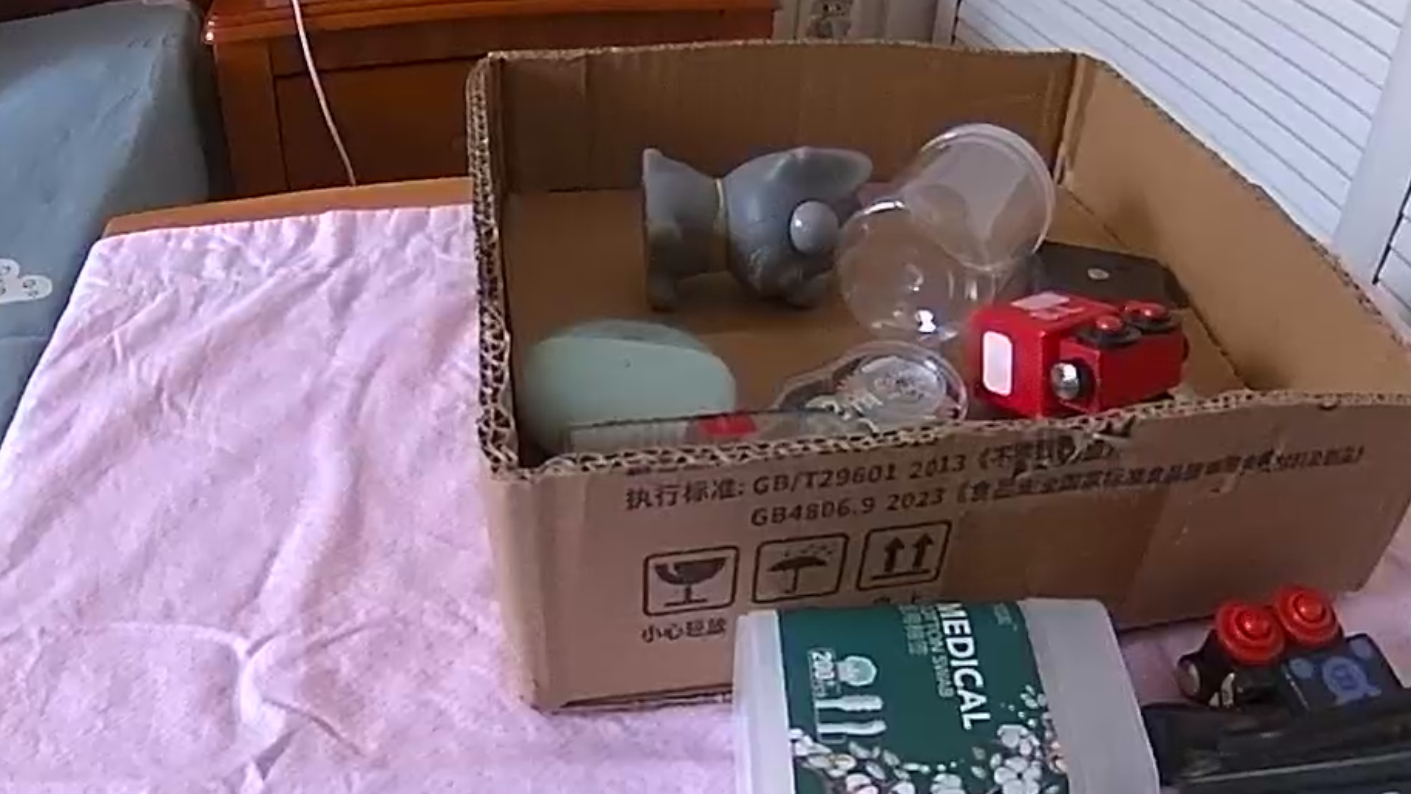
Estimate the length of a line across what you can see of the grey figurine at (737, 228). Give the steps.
True size ≈ 6.0 cm
Edge pixels: (646, 229), (840, 227)
Size in the image = sqrt((840 - 646)^2 + (229 - 227)^2) = 194 px
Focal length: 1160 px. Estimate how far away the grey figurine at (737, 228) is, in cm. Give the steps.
Depth = focal length * true size / size in the image = 1160 * 6.0 / 194 = 35.9 cm
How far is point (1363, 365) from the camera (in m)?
0.285
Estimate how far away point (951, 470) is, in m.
0.234
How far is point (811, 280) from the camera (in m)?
0.358
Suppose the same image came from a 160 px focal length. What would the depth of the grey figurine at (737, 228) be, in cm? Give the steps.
Depth = focal length * true size / size in the image = 160 * 6.0 / 194 = 4.9 cm
